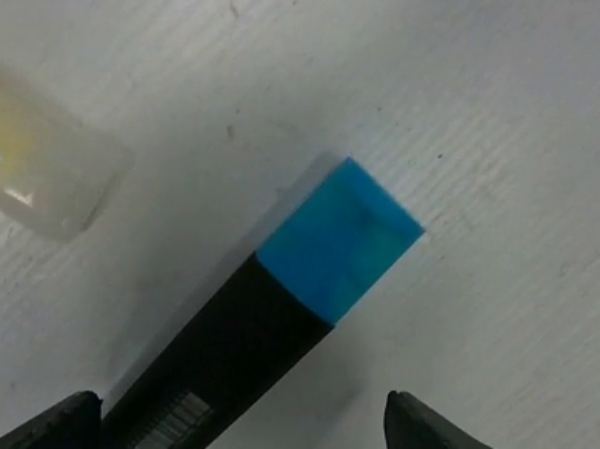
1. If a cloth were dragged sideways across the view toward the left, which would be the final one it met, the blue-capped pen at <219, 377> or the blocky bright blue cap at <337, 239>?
the blue-capped pen
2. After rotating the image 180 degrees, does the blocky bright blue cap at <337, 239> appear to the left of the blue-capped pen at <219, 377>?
yes
